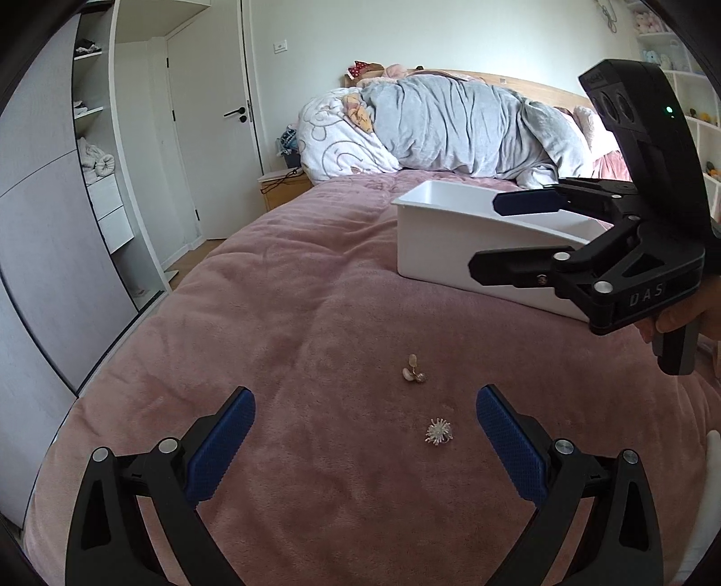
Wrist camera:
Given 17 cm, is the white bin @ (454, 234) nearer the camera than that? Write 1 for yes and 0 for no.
0
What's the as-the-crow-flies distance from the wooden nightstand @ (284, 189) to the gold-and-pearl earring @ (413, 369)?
About 138.5 cm.
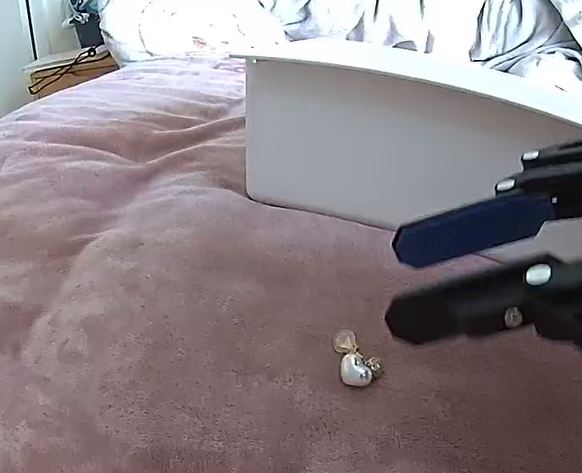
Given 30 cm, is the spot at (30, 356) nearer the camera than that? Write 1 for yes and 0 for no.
1
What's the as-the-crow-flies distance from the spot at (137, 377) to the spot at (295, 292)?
About 8.3 cm.
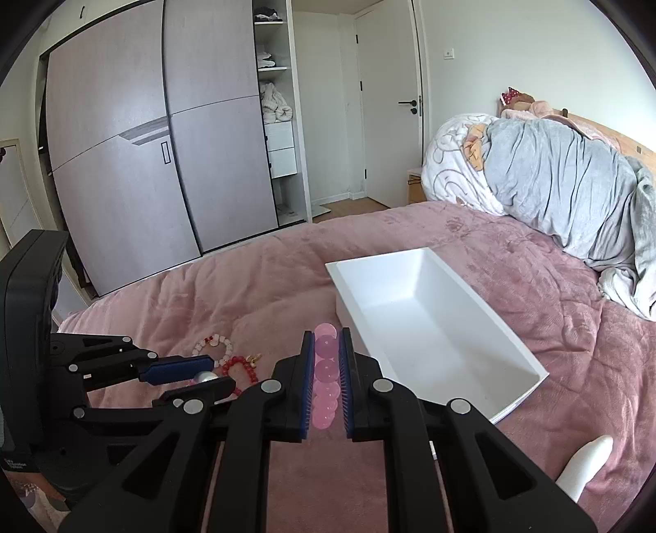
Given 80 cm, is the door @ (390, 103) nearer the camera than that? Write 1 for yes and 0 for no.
0
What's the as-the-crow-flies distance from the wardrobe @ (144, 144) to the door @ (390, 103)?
About 188.5 cm.
